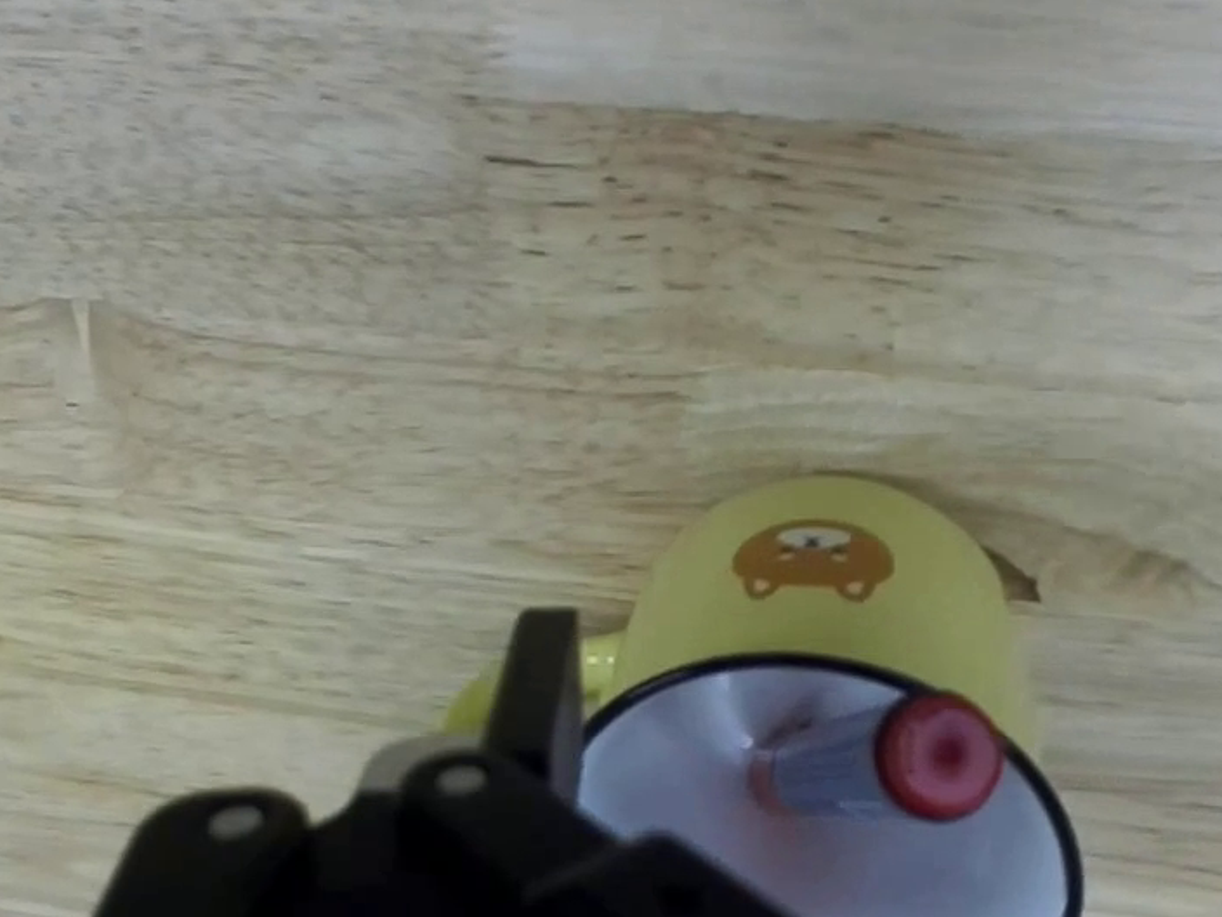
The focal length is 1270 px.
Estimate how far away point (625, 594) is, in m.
0.311
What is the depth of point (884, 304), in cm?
26.9
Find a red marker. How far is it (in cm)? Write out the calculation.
Position in the image: (882, 763)
Opposite edges: (876, 712), (876, 817)
Size in the image = 817 - 712 = 105 px
True size ≈ 1.6 cm
Distance = focal length · true size / size in the image = 1270 · 1.6 / 105 = 19.4 cm
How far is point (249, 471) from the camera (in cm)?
31.3
